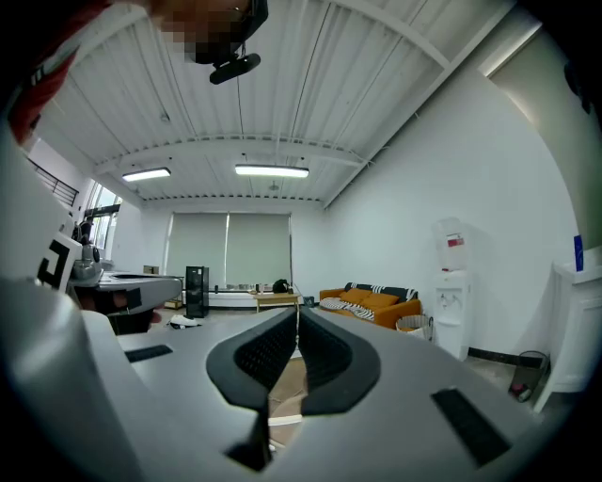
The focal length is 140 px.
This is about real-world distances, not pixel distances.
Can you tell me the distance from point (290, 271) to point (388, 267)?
2.301 m

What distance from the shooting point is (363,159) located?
6.479 ft

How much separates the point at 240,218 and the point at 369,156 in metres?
3.111

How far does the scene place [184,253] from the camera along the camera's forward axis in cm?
299.9

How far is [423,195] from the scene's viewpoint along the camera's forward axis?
4.107ft

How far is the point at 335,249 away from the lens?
327.2cm

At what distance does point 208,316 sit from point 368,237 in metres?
3.320

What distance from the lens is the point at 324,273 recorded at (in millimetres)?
3455

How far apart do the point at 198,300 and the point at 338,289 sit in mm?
2721

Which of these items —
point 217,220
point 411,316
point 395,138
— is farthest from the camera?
point 217,220

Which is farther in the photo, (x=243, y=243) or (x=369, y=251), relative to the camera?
(x=243, y=243)

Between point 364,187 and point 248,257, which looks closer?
point 364,187

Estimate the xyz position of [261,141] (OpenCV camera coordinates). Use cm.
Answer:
(-58.3, -140.5, 175.1)

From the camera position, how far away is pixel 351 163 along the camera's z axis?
2.033m

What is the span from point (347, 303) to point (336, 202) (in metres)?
2.242

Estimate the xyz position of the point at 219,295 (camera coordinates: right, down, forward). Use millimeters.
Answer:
(-1888, 1258, 2885)

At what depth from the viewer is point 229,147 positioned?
5.446ft

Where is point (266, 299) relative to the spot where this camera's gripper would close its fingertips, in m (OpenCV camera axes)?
(-0.637, 1.034, 2.341)

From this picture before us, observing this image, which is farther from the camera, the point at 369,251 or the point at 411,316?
the point at 369,251

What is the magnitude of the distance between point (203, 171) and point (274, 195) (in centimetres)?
164.6

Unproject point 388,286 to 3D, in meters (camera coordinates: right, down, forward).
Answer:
(1.196, 0.638, 1.733)

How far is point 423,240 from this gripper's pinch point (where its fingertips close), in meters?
1.779

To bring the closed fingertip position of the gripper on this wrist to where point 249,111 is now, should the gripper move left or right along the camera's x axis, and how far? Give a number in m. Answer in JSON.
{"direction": "left", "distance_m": 0.618}

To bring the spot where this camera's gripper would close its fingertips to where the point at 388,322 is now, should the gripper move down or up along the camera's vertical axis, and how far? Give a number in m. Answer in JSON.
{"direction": "down", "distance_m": 0.736}

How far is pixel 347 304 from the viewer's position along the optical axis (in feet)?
6.431

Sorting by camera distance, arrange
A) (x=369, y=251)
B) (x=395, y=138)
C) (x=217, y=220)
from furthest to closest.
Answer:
(x=217, y=220) → (x=369, y=251) → (x=395, y=138)

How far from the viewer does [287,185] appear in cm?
299.2
